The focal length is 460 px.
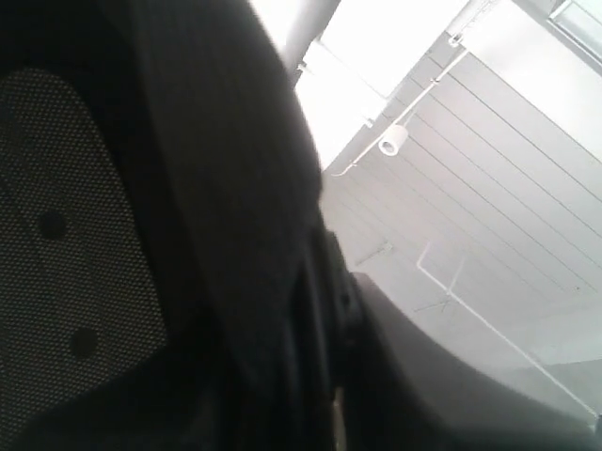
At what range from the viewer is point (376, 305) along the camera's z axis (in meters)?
0.096

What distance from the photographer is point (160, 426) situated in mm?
52

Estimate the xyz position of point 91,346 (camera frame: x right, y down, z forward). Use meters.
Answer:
(-0.072, 0.049, 0.162)

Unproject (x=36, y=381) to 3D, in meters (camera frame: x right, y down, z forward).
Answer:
(-0.090, 0.061, 0.161)

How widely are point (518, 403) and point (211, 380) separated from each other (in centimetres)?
4.2

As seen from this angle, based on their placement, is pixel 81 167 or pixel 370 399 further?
pixel 81 167

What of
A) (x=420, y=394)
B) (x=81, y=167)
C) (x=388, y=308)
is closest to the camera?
(x=420, y=394)

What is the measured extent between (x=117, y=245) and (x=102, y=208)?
14 millimetres

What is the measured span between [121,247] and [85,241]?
0.013m

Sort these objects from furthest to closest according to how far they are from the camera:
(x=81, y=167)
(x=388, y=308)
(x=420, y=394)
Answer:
(x=81, y=167) > (x=388, y=308) > (x=420, y=394)

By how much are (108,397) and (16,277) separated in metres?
0.119

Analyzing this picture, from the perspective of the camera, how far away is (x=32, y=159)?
5.96 inches

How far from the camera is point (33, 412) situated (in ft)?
0.531

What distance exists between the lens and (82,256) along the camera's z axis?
158 mm

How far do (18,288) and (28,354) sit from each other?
0.023 m

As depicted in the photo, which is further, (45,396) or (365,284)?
(45,396)

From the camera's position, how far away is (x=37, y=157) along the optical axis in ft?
0.497

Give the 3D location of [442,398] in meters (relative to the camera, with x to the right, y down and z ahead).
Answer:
(0.019, 0.026, 0.062)

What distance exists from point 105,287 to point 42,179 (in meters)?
0.041

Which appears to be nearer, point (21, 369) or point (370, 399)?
point (370, 399)

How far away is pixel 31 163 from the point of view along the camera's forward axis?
0.152m

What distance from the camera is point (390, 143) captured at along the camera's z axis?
9.946 ft

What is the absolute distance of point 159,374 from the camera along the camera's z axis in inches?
2.71
